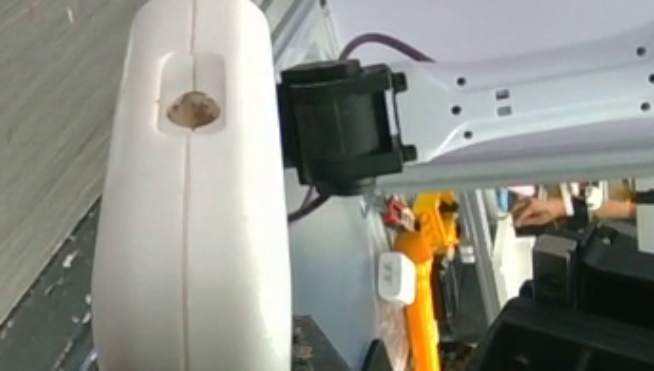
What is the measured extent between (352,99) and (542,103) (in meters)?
0.119

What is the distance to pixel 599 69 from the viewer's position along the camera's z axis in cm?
53.1

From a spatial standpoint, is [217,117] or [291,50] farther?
[291,50]

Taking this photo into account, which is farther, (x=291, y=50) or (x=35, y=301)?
(x=291, y=50)

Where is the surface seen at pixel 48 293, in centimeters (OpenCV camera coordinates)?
(-15.3, 5.9, 43.5)

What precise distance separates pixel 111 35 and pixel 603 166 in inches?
20.96

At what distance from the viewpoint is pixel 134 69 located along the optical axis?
80 millimetres

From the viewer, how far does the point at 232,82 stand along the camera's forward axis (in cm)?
7.8

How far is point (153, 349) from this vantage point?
64 mm

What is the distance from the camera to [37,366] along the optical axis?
0.421 meters

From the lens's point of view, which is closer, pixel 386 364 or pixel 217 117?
pixel 217 117

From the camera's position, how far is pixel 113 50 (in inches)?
20.11

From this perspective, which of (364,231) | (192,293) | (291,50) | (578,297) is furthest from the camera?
(364,231)

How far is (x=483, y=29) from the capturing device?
33.51 inches

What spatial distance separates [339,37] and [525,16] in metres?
0.193

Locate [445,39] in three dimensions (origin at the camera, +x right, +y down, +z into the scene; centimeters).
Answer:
(12.0, -15.0, 86.7)

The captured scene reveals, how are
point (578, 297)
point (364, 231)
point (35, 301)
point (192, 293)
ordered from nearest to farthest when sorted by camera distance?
point (192, 293), point (578, 297), point (35, 301), point (364, 231)

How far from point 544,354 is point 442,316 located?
961 mm

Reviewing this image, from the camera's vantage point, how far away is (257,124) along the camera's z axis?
7.5cm

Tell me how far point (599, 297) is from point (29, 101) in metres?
0.330

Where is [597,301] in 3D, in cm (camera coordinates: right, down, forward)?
(6.5, 2.8, 20.5)

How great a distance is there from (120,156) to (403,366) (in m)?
0.982

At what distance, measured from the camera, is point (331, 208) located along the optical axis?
0.853 m
